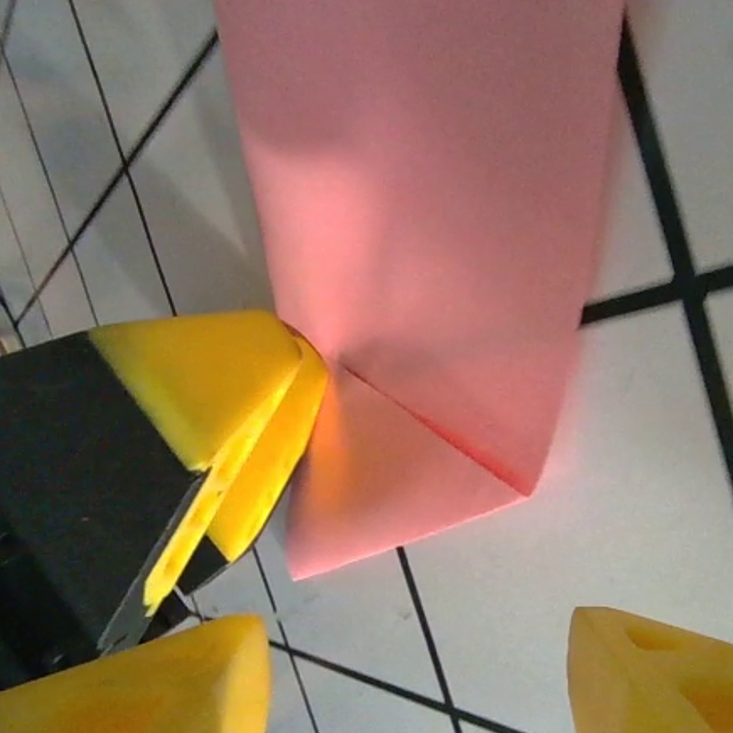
depth of the paper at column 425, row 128
(Unit: centimetres) Round it. Spell it out. Thirteen centimetres
Up or down from the gripper's aim in the wrist cam: how far to the paper in centimetres? Round it. Spell it out. Six centimetres up
